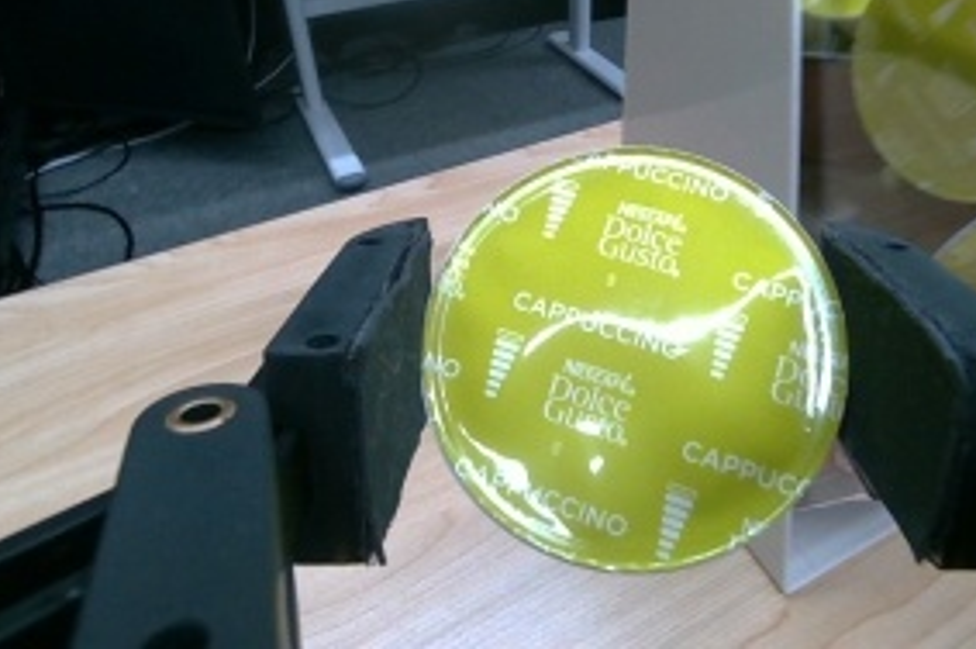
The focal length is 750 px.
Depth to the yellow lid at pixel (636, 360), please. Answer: 84 mm
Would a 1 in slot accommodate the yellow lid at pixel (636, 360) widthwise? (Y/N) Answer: N
